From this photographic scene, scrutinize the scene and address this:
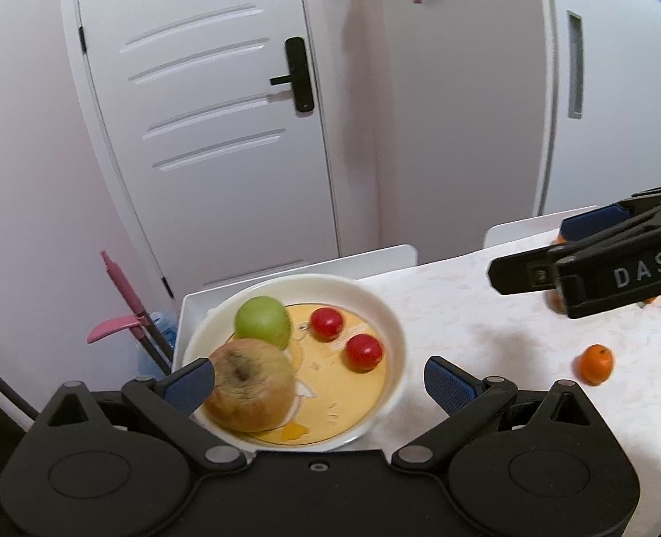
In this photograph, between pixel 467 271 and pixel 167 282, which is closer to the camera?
pixel 467 271

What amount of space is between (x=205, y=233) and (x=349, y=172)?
61.4 cm

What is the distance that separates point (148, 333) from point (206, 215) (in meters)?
0.797

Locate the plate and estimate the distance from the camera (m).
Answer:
(394, 329), 0.289 m

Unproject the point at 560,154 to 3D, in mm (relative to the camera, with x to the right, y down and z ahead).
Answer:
(405, -207, 447)

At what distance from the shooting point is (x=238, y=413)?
0.652ft

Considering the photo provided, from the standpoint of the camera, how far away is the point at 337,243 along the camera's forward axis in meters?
1.408

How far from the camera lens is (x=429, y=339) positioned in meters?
0.307

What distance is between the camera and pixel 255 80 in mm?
961

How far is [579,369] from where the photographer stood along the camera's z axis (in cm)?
24.3

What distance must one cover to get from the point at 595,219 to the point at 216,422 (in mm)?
295

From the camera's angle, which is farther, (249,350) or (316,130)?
(316,130)

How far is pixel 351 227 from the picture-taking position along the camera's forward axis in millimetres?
1379

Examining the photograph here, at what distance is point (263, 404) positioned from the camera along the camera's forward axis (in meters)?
0.203

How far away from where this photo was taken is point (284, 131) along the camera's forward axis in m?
1.088

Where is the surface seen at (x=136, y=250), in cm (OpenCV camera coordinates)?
(-78.3, -8.3, 116.3)

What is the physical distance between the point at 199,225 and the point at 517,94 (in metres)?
1.135

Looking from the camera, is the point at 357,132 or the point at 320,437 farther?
the point at 357,132
